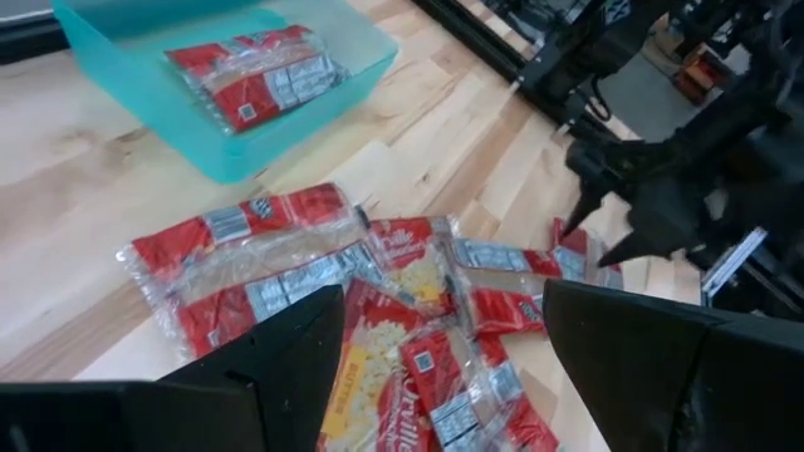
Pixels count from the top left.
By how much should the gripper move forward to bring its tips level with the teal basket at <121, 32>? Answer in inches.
12.2 inches
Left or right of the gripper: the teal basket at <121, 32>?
left
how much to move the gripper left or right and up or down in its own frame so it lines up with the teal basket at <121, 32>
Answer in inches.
10.7 inches to the left, 3.9 inches up
